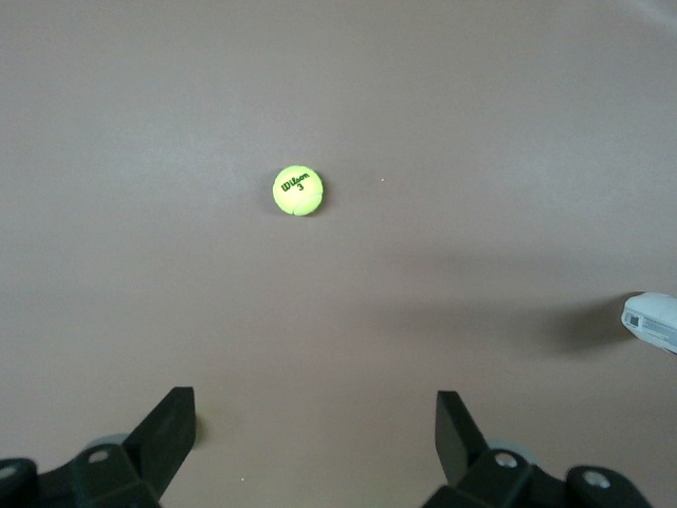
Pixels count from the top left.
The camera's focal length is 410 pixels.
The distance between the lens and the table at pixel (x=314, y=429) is 66 centimetres.
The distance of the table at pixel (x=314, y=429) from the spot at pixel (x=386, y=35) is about 61 centimetres.
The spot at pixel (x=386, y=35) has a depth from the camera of 58 centimetres.
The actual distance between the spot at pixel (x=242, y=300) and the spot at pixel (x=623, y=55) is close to 66 centimetres.
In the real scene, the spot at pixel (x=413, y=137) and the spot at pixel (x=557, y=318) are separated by 36 centimetres, point to point.
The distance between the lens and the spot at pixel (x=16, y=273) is 63 centimetres.
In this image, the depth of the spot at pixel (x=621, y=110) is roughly 59 centimetres.
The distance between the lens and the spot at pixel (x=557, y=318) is 63 centimetres.
